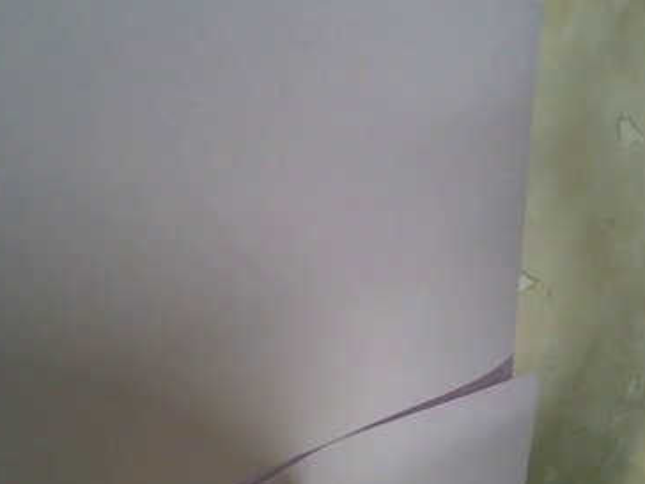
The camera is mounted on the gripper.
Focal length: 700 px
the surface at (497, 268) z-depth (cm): 12.3
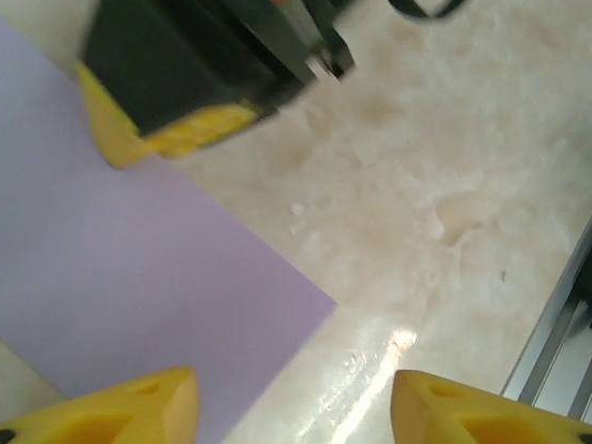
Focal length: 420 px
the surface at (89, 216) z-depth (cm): 18.9
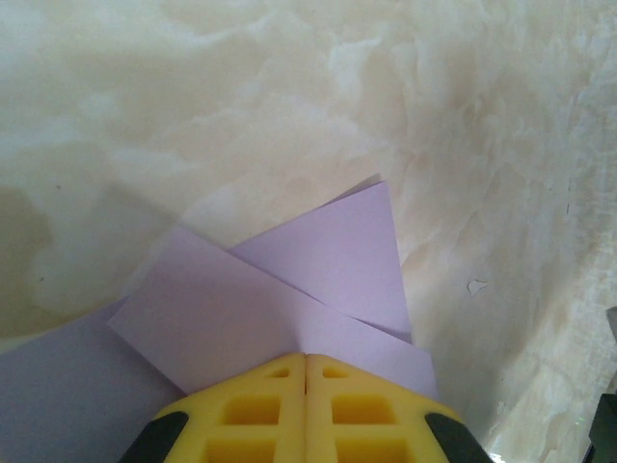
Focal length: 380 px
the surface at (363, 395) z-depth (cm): 7.2
